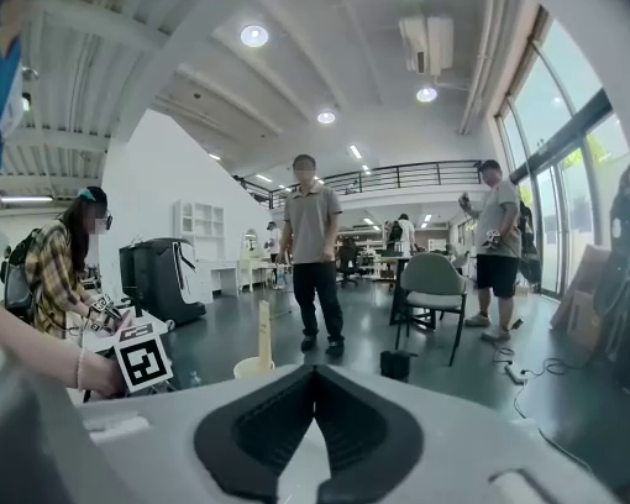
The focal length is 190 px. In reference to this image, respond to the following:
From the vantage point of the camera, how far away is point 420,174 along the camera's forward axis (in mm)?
5293

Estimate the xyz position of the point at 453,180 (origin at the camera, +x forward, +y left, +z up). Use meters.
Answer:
(4.914, -4.279, 2.312)

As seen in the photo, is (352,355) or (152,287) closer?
(352,355)

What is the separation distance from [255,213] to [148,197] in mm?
2842

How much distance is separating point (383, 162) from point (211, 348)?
6719mm

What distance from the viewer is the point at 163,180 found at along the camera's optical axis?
269.7 cm

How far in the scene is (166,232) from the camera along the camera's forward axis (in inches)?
109.59

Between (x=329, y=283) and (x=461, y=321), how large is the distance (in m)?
1.034

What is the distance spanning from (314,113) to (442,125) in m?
4.387

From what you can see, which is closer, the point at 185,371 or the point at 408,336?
the point at 185,371

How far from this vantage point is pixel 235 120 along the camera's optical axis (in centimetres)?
580.8

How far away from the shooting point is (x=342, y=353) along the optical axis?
1379mm

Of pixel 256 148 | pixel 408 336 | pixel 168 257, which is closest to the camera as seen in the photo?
pixel 408 336

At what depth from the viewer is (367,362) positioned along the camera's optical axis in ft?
4.013

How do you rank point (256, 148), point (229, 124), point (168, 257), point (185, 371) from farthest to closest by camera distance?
point (256, 148) > point (229, 124) > point (168, 257) > point (185, 371)

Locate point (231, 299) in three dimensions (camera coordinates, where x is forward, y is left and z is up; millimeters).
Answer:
(3336, 1609, -890)

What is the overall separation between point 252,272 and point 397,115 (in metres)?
6.770

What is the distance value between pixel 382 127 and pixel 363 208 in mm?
2912

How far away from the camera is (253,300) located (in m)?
3.232

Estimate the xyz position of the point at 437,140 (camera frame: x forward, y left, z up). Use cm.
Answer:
(498.9, -389.2, 369.4)

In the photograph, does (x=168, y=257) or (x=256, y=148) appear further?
(x=256, y=148)

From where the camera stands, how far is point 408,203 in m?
5.429

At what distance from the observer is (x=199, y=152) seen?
3396 mm
